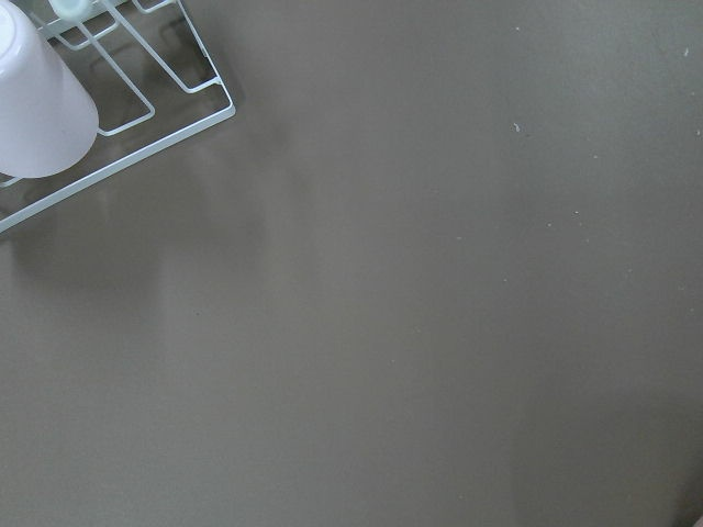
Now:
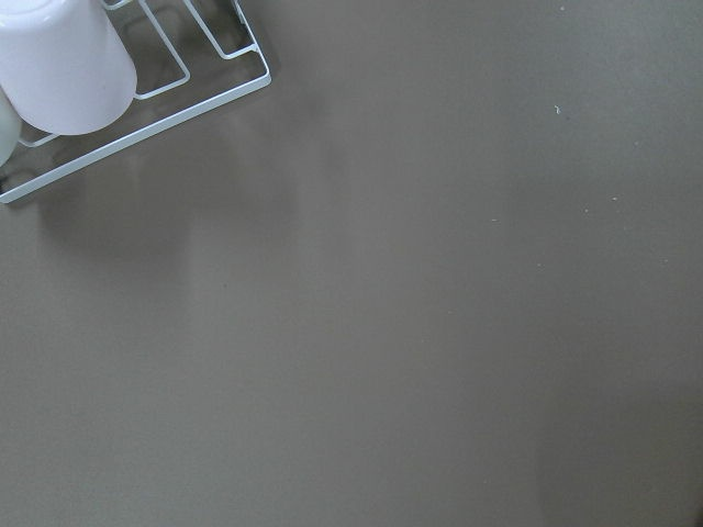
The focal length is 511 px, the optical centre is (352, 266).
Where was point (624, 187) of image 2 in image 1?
[585, 200]
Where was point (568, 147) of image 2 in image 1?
[528, 164]
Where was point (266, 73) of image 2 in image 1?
[230, 104]
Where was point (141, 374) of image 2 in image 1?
[116, 405]
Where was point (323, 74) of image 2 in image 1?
[286, 103]
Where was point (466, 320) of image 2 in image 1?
[435, 338]
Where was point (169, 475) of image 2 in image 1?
[147, 504]
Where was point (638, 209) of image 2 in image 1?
[600, 221]
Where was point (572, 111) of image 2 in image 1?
[531, 128]
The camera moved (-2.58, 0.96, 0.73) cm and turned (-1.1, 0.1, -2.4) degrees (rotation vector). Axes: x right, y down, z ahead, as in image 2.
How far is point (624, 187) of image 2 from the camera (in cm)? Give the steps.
Same point in image 1: (585, 200)
Lens distortion: small
With the camera's turn undone = (585, 200) rotated by (1.1, -0.1, 2.4) degrees = (587, 200)
Disparity in x = 587 - 624 = -37 px
Pixels from centre = 587 - 352 = 235 px
Depth = (focal length × move right - pixels from centre × move ahead) / disparity = (511 × (-2.58) - 235 × 0.73) / (-37) = (-1318.38 - 171.55) / (-37) = -1489.93 / (-37) = 40.3 cm
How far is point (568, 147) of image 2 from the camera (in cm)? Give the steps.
Same point in image 1: (528, 164)
Lens distortion: small
With the camera's turn undone = (528, 164) rotated by (1.1, -0.1, 2.4) degrees = (532, 161)
Disparity in x = 532 - 568 = -36 px
Pixels from centre = 532 - 352 = 180 px
Depth = (focal length × move right - pixels from centre × move ahead) / disparity = (511 × (-2.58) - 180 × 0.73) / (-36) = (-1318.38 - 131.4) / (-36) = -1449.78 / (-36) = 40.3 cm
